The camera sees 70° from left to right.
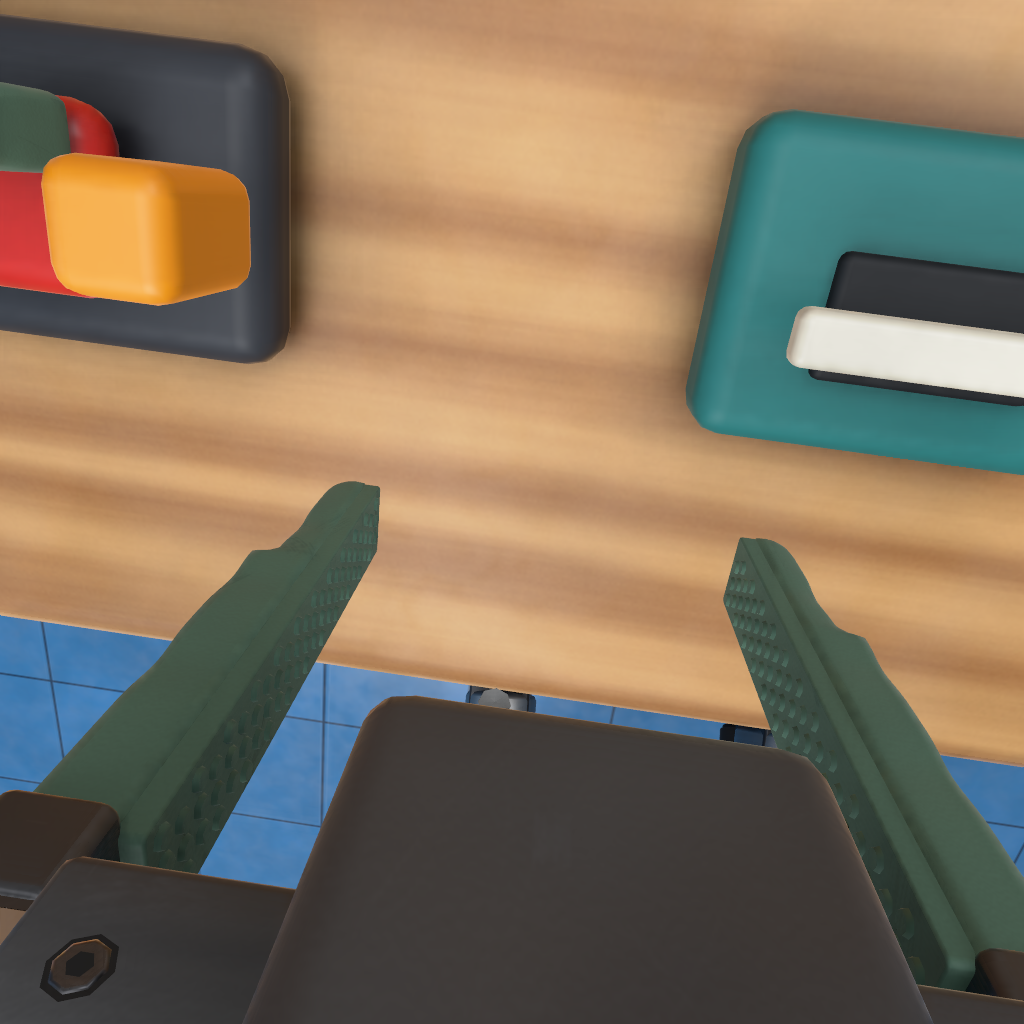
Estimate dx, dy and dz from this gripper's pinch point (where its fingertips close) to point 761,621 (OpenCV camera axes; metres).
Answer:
(0.039, 0.014, -0.027)

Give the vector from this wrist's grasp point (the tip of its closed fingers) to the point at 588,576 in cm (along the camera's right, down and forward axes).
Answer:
(1.9, 1.7, 10.9)

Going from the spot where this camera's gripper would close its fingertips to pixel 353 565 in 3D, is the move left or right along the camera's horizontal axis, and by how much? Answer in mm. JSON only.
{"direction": "left", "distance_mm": 42}

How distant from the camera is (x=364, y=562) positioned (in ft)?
0.525

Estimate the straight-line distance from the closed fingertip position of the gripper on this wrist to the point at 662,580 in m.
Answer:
0.118

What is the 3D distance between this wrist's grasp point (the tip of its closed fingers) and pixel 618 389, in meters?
0.098

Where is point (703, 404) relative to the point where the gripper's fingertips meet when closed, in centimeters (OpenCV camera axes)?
(4.8, -3.9, 5.1)

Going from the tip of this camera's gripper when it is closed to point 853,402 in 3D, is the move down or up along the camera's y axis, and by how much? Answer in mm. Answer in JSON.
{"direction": "up", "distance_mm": 39}

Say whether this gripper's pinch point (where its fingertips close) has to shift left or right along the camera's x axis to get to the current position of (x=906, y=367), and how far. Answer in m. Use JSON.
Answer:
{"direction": "right", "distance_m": 0.082}

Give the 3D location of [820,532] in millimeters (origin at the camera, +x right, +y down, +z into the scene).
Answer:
(111, 7, 263)

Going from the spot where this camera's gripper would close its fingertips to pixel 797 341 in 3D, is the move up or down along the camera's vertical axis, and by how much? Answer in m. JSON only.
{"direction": "up", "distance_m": 0.047}

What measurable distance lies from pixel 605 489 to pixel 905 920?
191 millimetres

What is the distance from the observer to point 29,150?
0.551 feet

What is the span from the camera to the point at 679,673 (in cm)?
29.0

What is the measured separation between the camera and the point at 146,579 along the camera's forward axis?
0.964ft

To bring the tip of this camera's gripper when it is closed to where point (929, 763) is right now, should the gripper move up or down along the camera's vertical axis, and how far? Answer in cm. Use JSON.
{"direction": "down", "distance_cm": 2.7}

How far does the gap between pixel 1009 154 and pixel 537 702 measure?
114.6 cm

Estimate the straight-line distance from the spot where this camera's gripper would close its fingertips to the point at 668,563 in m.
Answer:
0.115

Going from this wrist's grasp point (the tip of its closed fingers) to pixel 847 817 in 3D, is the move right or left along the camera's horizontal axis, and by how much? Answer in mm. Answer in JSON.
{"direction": "right", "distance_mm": 35}

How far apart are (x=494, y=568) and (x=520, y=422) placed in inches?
2.30
